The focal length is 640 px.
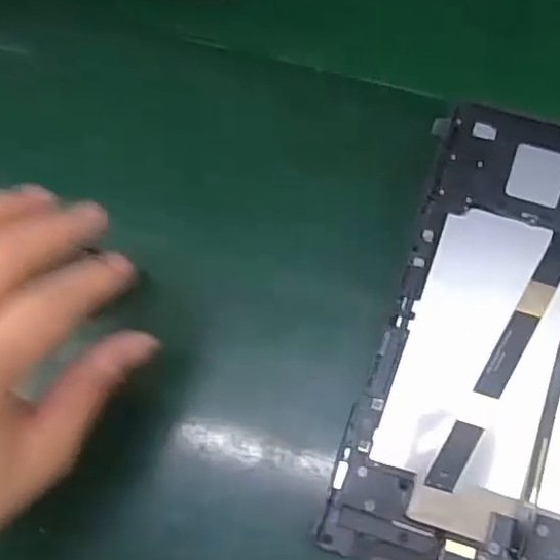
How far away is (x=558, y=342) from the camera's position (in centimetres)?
29.3

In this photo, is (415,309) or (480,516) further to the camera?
(415,309)

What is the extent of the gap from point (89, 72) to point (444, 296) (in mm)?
263

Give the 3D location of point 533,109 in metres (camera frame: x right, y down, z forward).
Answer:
(0.266, -0.176, 0.640)

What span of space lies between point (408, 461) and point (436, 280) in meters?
0.091

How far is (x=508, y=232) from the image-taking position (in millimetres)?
315

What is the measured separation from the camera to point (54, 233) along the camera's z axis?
0.975 ft

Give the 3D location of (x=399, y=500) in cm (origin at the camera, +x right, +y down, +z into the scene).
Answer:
(5.6, 10.2, 28.3)

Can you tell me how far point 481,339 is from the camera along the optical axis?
0.989 ft

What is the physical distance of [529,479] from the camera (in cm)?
27.3

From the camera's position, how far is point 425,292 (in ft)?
1.034

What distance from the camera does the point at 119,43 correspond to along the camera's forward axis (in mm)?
429

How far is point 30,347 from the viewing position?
27.1 cm

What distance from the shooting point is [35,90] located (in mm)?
429

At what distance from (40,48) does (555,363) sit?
0.361 metres

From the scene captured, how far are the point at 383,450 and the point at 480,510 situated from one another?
5.2 centimetres

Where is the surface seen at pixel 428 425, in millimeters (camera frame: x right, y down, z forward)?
(72, 70, 294)

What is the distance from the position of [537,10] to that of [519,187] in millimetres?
397

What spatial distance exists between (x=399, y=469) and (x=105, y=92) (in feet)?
0.935

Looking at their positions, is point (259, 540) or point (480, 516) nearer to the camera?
point (480, 516)
